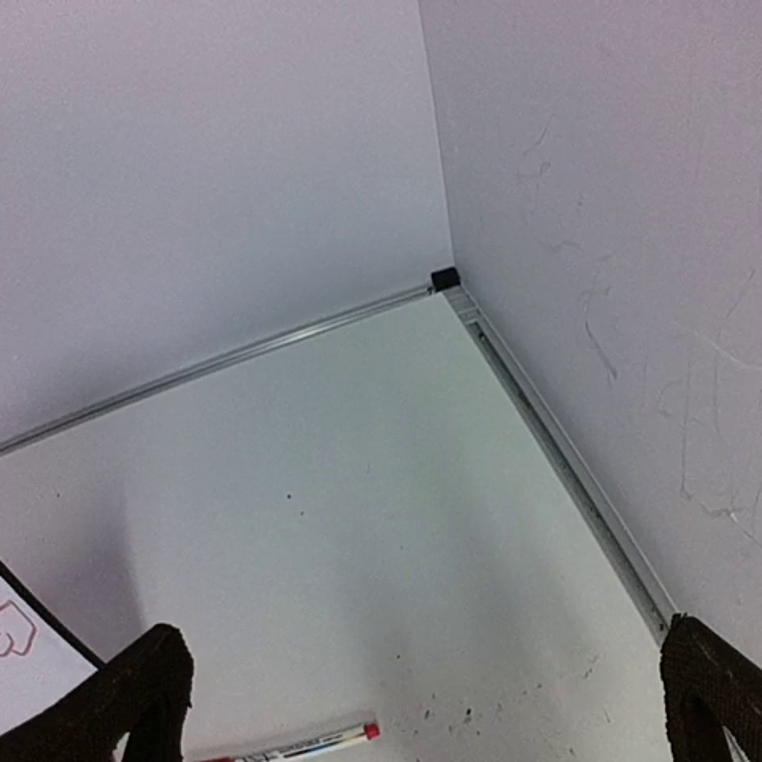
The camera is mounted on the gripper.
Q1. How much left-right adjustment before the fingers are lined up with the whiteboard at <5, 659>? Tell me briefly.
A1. Roughly 265 millimetres to the left for the whiteboard at <5, 659>.

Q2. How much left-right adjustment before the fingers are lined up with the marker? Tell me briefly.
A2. Roughly 39 millimetres to the left for the marker.

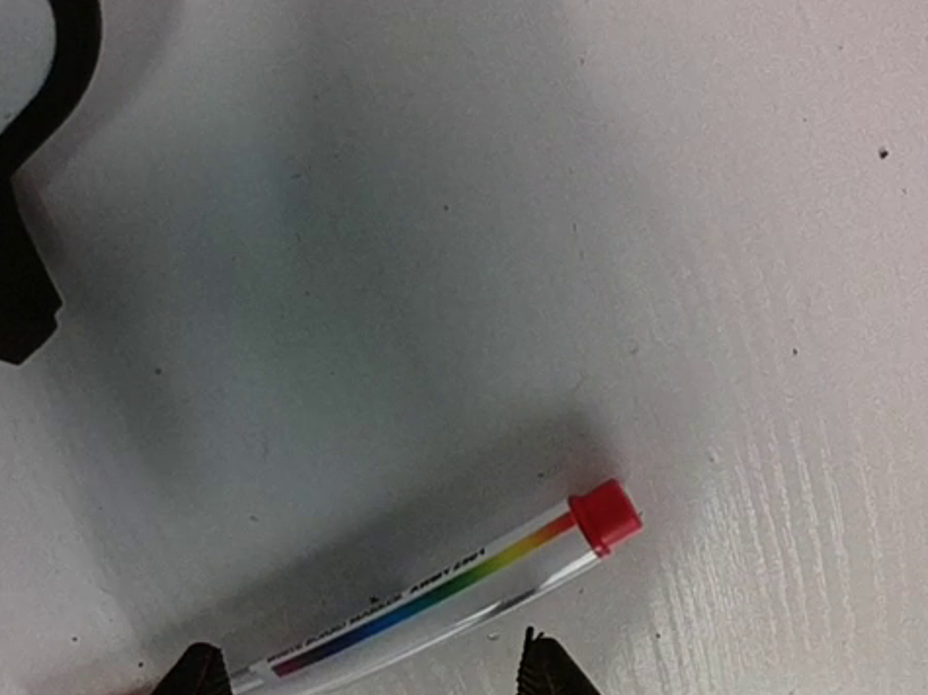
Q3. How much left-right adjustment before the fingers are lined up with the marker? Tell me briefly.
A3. Roughly 20 millimetres to the right for the marker.

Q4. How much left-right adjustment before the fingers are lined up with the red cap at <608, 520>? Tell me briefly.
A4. Roughly 33 millimetres to the right for the red cap at <608, 520>.

